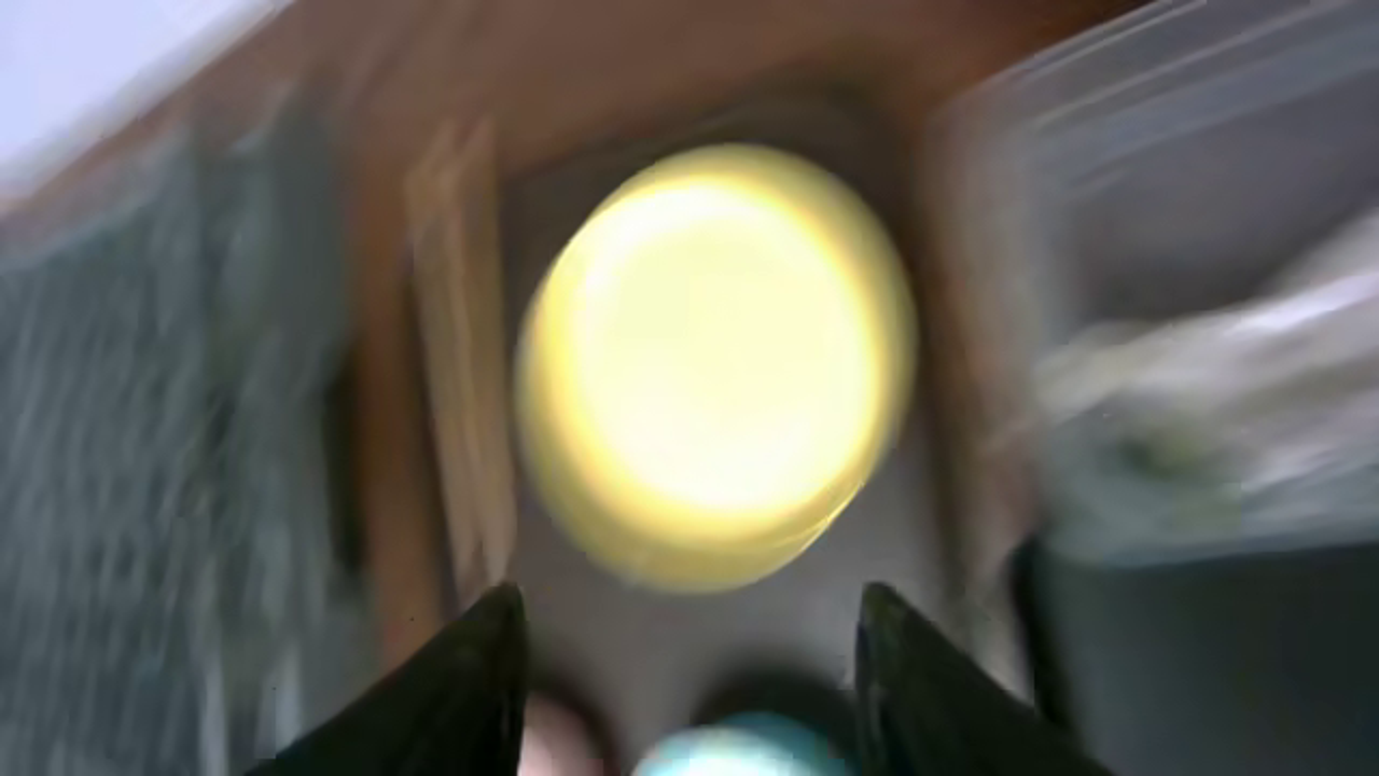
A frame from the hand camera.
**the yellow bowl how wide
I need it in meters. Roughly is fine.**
0.18 m.

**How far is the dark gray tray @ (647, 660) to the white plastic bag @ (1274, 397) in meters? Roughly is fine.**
0.28 m.

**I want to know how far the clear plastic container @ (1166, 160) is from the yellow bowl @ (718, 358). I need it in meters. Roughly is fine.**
0.19 m.

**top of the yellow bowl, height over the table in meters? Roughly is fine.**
0.02 m.

